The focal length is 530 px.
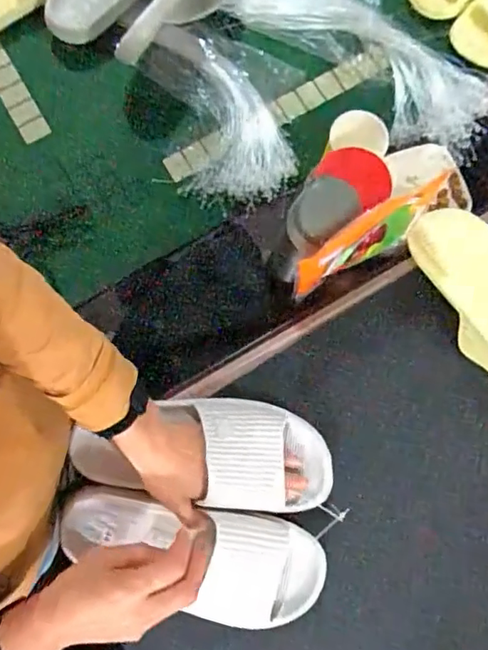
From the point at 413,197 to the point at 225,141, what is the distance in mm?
290

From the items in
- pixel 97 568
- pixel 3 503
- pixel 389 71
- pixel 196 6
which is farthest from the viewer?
pixel 389 71

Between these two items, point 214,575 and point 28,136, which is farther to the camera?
point 28,136

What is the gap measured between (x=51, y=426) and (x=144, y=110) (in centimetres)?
46.6

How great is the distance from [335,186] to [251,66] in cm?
29.5

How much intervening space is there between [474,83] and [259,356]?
1.590ft

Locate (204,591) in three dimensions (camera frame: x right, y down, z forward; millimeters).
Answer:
(-39, 258, 507)

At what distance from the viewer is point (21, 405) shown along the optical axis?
0.41 m

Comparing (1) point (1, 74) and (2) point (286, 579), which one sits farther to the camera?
(1) point (1, 74)

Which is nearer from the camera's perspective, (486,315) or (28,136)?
(486,315)

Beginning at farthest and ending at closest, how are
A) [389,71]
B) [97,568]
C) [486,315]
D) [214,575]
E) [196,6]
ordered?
[389,71] → [196,6] → [486,315] → [214,575] → [97,568]

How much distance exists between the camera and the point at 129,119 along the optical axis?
726mm

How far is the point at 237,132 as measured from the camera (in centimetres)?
71.3

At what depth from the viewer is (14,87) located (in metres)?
0.70

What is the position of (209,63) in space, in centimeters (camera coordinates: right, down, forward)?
(-4.9, -35.1, 71.7)

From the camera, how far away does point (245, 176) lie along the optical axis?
710mm

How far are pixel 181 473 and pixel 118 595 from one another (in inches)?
4.47

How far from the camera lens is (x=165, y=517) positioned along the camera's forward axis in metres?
0.53

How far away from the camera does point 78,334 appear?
39.6 centimetres

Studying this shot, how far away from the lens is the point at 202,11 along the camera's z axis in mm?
703

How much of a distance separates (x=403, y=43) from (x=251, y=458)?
60.7cm

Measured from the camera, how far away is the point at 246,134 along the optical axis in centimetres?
71.1

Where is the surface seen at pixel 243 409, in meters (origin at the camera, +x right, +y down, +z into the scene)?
(-0.002, 0.087, 0.546)
